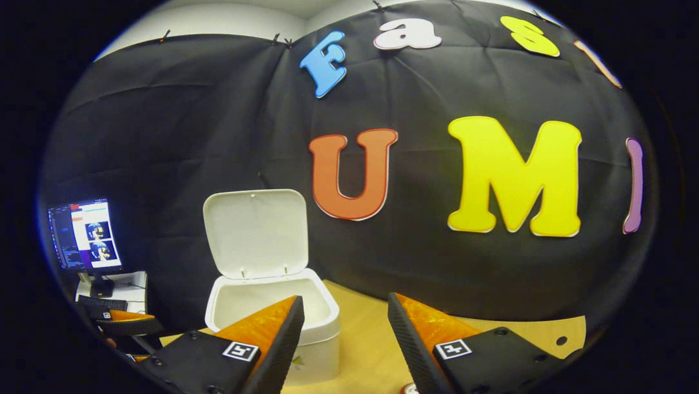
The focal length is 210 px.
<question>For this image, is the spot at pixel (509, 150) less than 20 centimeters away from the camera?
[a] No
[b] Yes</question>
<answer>[a] No</answer>
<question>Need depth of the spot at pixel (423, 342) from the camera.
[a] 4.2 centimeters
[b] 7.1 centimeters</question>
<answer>[b] 7.1 centimeters</answer>
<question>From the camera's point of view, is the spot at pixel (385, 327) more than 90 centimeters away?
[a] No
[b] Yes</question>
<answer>[a] No</answer>
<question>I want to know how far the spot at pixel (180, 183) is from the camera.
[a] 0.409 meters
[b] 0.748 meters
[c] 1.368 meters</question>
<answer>[b] 0.748 meters</answer>
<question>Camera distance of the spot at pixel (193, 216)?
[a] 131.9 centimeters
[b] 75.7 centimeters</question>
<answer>[b] 75.7 centimeters</answer>
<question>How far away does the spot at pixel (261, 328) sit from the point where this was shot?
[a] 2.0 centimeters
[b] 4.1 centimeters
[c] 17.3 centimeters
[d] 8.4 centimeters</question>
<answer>[d] 8.4 centimeters</answer>
